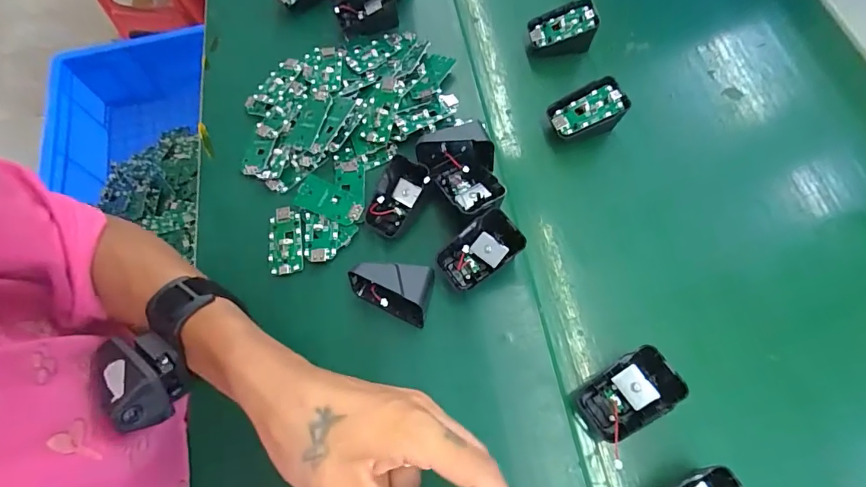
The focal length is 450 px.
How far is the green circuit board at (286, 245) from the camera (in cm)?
40.8
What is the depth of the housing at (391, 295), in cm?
36.9
